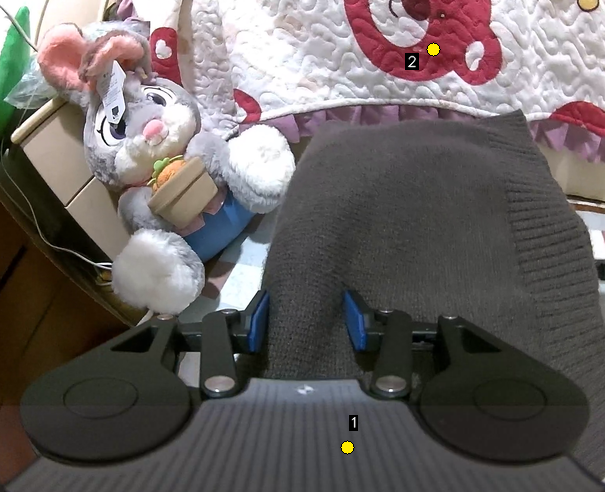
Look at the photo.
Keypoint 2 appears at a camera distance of 28 cm.
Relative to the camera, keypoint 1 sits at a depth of 4 cm.
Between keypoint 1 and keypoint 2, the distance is 40 cm.
